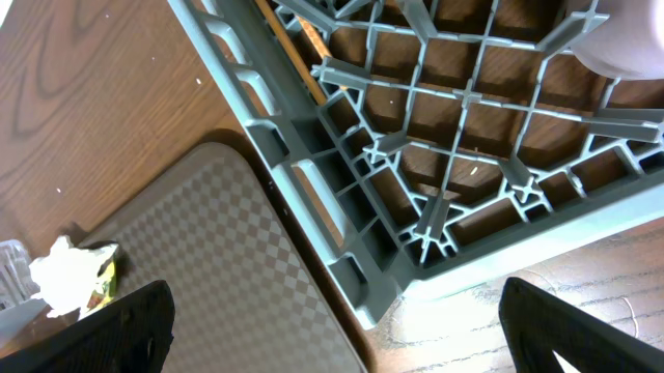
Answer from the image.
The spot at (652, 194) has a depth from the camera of 0.190 m.
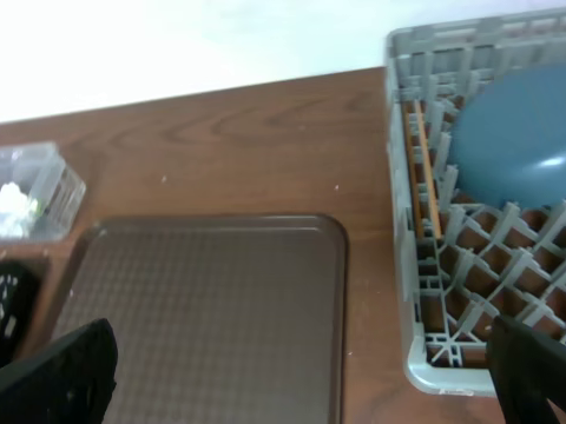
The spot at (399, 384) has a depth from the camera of 0.409 m.
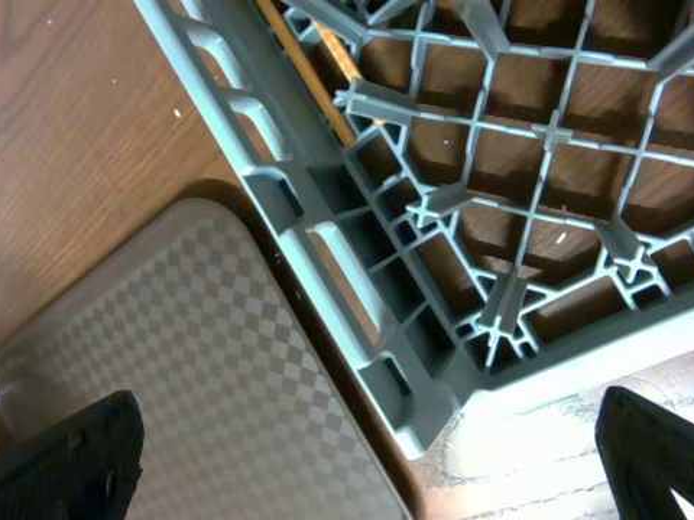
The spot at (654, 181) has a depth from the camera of 0.223 m.
